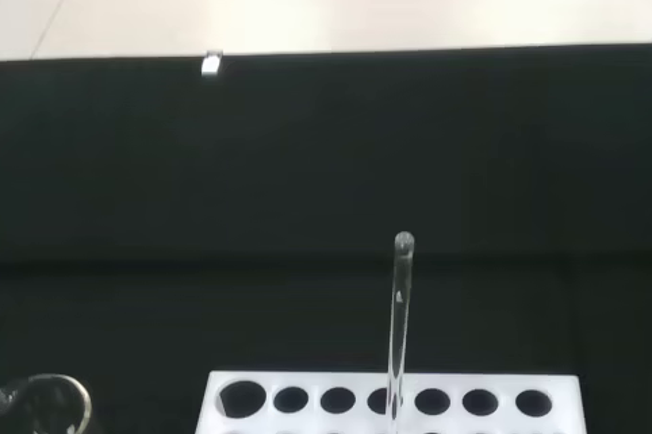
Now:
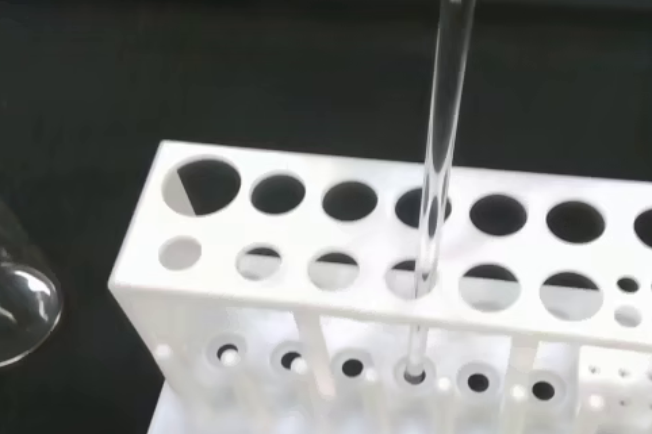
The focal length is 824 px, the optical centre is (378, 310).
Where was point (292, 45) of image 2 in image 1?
[275, 292]
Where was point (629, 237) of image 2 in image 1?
[513, 409]
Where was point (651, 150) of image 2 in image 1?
[530, 348]
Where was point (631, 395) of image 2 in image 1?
out of view
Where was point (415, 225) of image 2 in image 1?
[383, 412]
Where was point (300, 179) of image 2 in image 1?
[305, 388]
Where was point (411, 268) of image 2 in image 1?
out of view
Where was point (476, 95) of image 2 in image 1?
[408, 318]
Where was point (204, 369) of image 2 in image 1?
out of view
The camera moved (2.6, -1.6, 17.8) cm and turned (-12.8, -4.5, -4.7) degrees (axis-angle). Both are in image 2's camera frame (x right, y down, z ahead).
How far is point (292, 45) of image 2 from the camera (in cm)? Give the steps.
In image 1: (275, 292)
Lens distortion: small
With the camera's turn undone = (275, 292) rotated by (12.8, 4.5, 4.7) degrees = (348, 99)
Parallax in x = 348 - 292 = 56 px
Pixels from centre = 348 - 378 = -30 px
Depth = (focal length * move right - pixels from centre * move ahead) / parallax = (824 * 2.6 - (-30) * 17.8) / 56 = (2142.4 - (-534)) / 56 = 2676.4 / 56 = 47.8 cm
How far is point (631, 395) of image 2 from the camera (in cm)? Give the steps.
In image 1: out of view, so can't triangulate
Depth ≈ 34.4 cm
